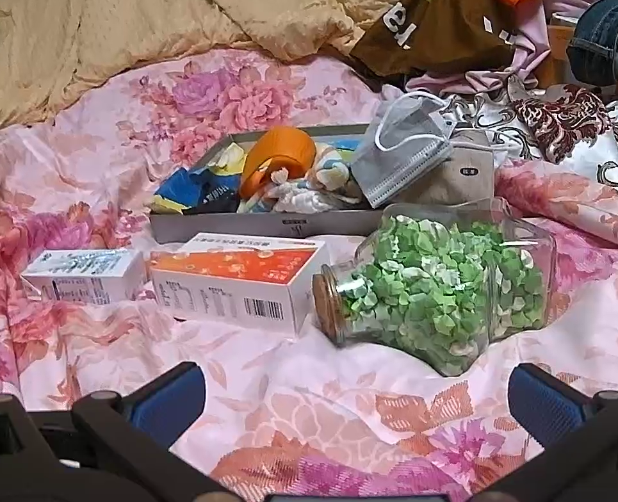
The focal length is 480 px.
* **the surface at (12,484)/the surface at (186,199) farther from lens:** The surface at (186,199).
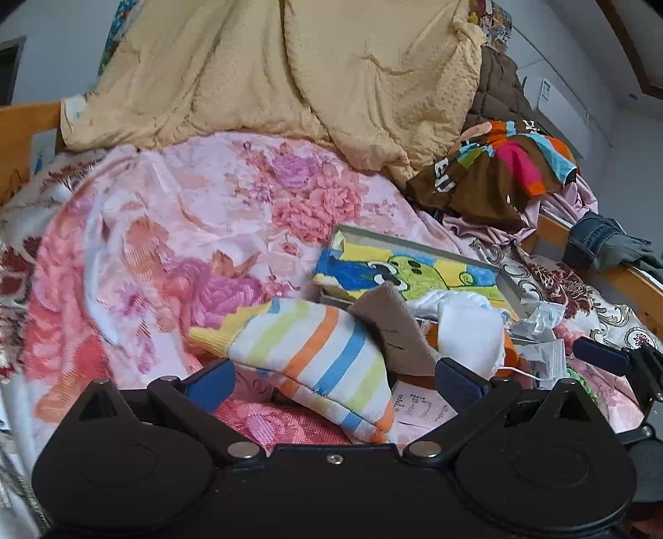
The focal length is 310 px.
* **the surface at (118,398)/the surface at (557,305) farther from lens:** The surface at (557,305).
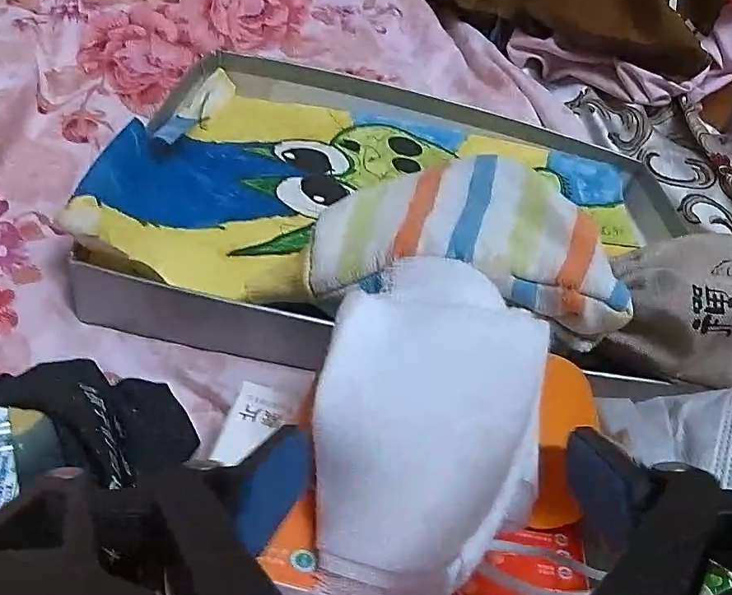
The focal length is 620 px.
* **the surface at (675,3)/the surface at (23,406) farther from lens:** The surface at (675,3).
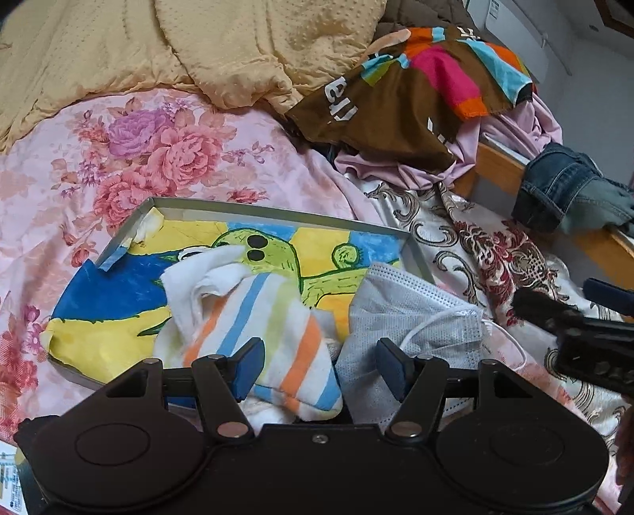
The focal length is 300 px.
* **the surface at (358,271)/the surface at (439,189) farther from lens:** The surface at (439,189).
